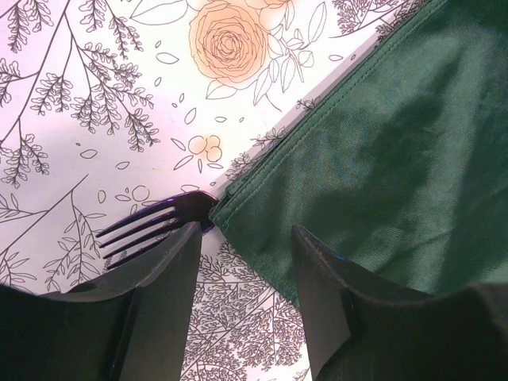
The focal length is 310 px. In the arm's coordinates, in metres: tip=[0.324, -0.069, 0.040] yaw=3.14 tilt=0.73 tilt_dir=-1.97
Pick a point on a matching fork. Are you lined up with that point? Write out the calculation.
Matching fork: at (189, 206)
Spot straight below the gripper: (238, 223)
Gap right in the image ≈ -0.023 m
Gap up in the image ≈ 0.008 m
Image right, in the arm's axes = (cos(yaw), sin(yaw)) = (cos(3.14), sin(3.14)) = (-1.000, 0.002)
Image up, in the arm's axes = (-sin(yaw), cos(yaw)) = (-0.002, -1.000)
Move = gap right × image right + gap up × image up = -0.023 × (-1.000, 0.002) + 0.008 × (-0.002, -1.000) = (0.023, -0.008) m
Target = tip + move = (0.324, -0.069) + (0.023, -0.008) = (0.347, -0.077) m
Distance to move = √(0.023² + (-0.008)²) = 0.024 m
Lined up (within 0.02 m)? 0.024 ≥ 0.02, so no
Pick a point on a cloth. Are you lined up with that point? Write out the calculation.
Cloth: at (392, 172)
Spot straight below the gripper: (238, 223)
Gap right in the image ≈ 0.100 m
Gap up in the image ≈ 0.021 m
Image right, in the arm's axes = (cos(yaw), sin(yaw)) = (cos(3.14), sin(3.14)) = (-1.000, 0.002)
Image up, in the arm's axes = (-sin(yaw), cos(yaw)) = (-0.002, -1.000)
Move = gap right × image right + gap up × image up = 0.100 × (-1.000, 0.002) + 0.021 × (-0.002, -1.000) = (-0.100, -0.021) m
Target = tip + move = (0.324, -0.069) + (-0.100, -0.021) = (0.224, -0.090) m
Distance to move = √((-0.100)² + (-0.021)²) = 0.102 m
Lined up (within 0.02 m)? 0.102 ≥ 0.02, so no
